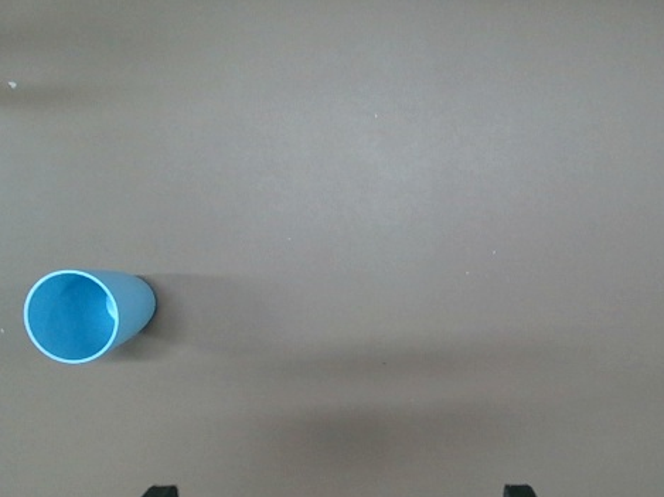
### Estimate how far from the lens the point at column 337, row 469 is. Report lengths in cm. Round it. Return JSON.
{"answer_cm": 56}

### Given 43 centimeters, is the point at column 108, row 460 nearer the camera than that? Return JSON.
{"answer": false}

### Please tell me the depth of the point at column 146, row 132 as seen from the camera. Report lengths in cm. Round it. Return JSON.
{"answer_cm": 56}

### What's the distance from my viewpoint to the point at column 581, row 375, in cm? Round it. Return JSON.
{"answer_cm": 53}

### The point at column 145, row 466 is how far from the camera, in cm? Round it. Return JSON.
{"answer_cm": 58}

### What is the distance between the point at column 581, row 375 and the point at column 380, row 121, measured point to point, in cm? Round it. Return JSON.
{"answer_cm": 32}

